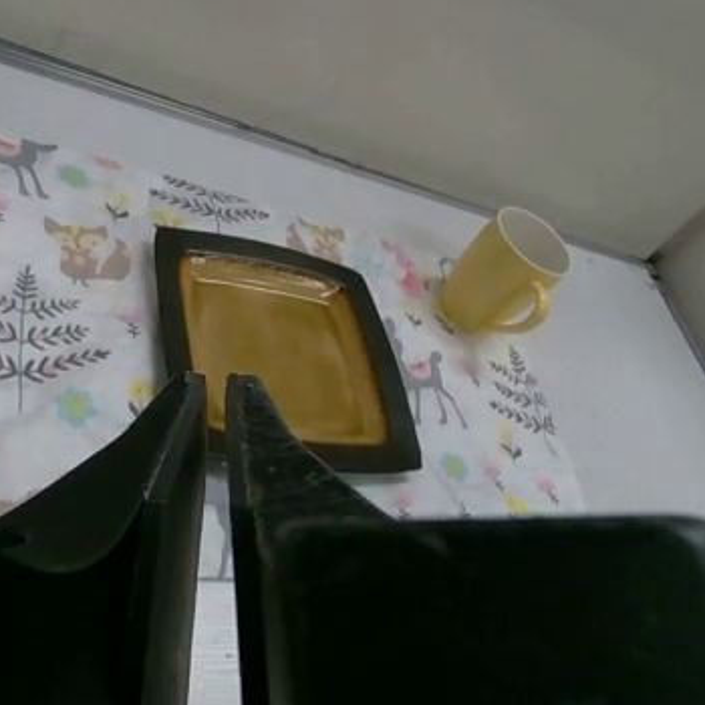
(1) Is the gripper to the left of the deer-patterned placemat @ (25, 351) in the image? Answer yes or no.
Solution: no
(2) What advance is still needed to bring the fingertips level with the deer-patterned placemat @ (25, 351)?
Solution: About 21.1 cm along the axis.
